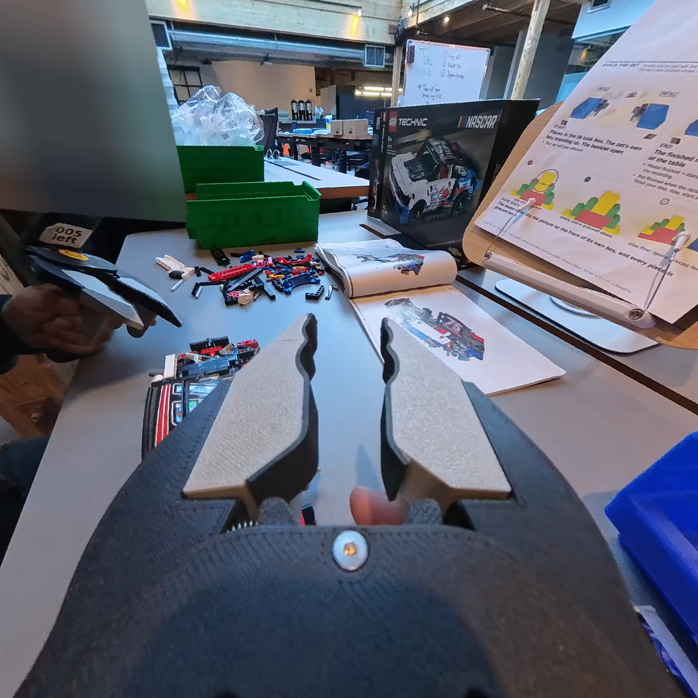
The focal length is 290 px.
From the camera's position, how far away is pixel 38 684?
4.0cm

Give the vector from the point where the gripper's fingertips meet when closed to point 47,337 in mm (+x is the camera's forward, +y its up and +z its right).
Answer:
(181, -1, -344)

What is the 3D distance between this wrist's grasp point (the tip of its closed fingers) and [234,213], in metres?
0.597

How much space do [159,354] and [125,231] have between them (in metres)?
1.076

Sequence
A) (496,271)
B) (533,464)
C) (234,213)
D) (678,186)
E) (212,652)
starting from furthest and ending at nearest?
(234,213) → (496,271) → (678,186) → (533,464) → (212,652)

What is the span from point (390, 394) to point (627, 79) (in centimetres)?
54.4

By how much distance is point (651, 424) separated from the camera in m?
0.287

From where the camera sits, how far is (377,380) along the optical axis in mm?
331

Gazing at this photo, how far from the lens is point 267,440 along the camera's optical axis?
0.074m

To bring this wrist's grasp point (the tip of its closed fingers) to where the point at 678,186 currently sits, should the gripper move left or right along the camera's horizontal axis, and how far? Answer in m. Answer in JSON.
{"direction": "right", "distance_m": 0.349}

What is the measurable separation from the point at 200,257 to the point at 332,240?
0.994 feet

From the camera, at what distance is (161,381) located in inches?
9.06

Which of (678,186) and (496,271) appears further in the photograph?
(496,271)

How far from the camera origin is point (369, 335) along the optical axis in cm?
39.5

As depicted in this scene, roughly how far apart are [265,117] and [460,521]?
8.162ft

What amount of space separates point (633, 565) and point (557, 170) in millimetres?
447

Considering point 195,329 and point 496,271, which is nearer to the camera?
point 195,329

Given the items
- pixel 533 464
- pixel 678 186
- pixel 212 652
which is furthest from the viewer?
pixel 678 186

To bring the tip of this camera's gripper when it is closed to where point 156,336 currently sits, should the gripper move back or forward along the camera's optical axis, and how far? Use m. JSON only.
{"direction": "forward", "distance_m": 0.243}

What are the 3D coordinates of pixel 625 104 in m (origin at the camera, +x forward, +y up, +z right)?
(0.354, 0.295, 0.334)

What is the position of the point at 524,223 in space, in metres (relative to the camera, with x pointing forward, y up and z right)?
(0.419, 0.179, 0.251)

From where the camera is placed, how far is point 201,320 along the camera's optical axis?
0.429m

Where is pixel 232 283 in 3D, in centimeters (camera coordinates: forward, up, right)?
(51.3, 11.4, -20.4)

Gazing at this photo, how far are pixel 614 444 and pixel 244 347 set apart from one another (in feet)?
1.243

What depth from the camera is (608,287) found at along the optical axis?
0.334 meters

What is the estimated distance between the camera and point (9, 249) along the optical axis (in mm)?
901

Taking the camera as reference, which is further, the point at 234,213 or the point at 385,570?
the point at 234,213
